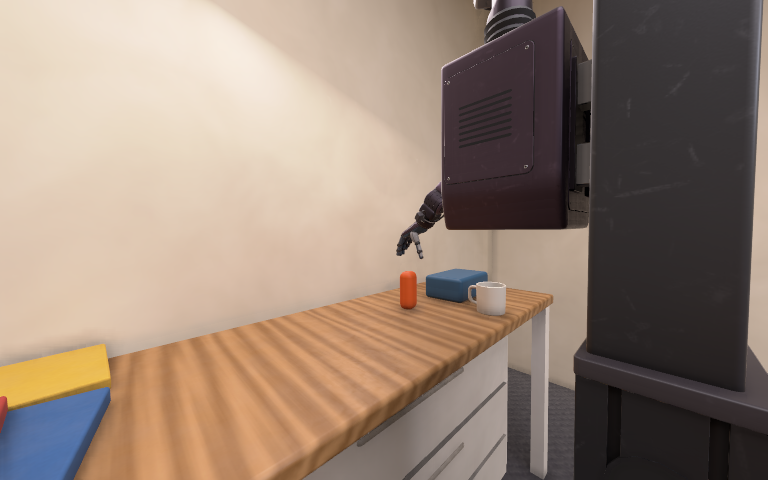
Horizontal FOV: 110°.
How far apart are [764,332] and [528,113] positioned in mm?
1836

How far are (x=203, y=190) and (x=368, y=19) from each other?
1006 mm

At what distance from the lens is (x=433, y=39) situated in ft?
4.888

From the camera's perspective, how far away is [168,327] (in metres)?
0.720

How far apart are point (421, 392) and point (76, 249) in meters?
0.805

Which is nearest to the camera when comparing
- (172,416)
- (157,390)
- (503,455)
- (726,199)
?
(726,199)

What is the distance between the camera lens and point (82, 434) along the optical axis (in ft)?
1.114

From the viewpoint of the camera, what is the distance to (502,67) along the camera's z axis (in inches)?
12.08

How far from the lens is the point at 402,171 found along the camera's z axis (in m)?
1.340

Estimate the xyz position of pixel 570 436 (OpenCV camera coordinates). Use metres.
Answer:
(0.917, 0.967, 1.335)

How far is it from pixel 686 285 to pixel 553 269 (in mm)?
1807

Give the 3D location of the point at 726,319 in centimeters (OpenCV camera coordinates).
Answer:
(22.7, 5.3, 18.0)

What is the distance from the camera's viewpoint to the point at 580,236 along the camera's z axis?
164.8 cm

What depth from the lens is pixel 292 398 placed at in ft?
1.474

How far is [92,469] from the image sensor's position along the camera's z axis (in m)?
0.321

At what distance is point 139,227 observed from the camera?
2.217 ft

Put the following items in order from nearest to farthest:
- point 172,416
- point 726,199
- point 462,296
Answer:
point 726,199
point 172,416
point 462,296

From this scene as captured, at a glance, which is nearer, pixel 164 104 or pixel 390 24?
pixel 164 104

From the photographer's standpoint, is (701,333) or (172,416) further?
(172,416)

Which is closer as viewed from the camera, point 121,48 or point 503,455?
point 121,48

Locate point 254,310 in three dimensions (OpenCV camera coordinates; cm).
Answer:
(-41.5, 22.6, 87.0)

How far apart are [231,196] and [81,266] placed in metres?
0.358

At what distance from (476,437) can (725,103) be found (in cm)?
103.0
